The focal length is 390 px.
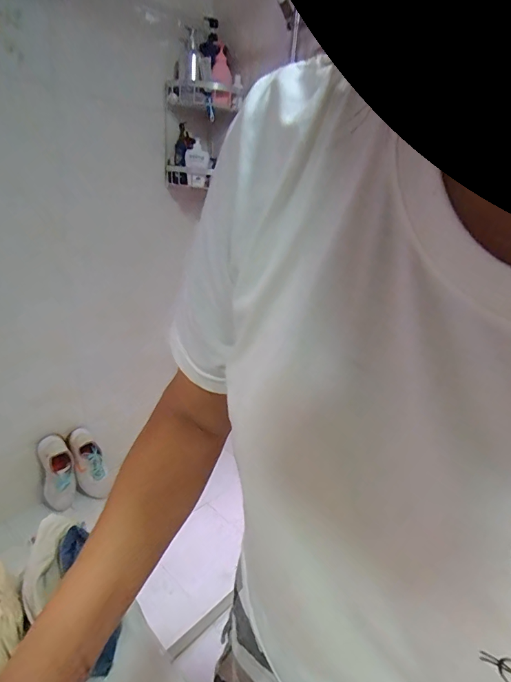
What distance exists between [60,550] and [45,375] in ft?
3.877

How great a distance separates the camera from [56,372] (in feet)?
4.981

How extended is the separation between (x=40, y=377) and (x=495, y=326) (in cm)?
158.5

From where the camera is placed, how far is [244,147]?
0.760 feet

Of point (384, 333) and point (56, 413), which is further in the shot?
point (56, 413)

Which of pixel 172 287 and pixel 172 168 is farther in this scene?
pixel 172 287

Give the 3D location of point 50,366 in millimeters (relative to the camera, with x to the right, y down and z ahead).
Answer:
(-768, 94, 1481)

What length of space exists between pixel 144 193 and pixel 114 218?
18.5 cm

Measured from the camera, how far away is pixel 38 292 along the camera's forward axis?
1300mm

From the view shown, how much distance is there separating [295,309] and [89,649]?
0.273 meters

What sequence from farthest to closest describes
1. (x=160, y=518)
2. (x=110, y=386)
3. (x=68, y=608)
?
(x=110, y=386), (x=160, y=518), (x=68, y=608)

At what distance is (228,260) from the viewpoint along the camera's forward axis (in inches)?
9.78

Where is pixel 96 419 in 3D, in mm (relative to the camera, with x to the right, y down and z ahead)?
(-699, 344, 1739)

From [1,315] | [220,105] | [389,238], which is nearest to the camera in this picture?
[389,238]

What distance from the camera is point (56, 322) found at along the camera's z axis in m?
1.422

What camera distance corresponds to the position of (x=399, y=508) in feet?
0.620

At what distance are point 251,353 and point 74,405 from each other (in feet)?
5.337

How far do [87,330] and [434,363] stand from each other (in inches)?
62.66

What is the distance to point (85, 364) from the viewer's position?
162.0 cm

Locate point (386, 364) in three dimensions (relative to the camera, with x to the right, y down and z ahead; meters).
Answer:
(0.059, 0.010, 0.179)

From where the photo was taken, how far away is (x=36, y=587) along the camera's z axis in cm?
42.3

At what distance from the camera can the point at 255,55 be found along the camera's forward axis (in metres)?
1.601

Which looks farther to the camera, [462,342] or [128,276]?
[128,276]
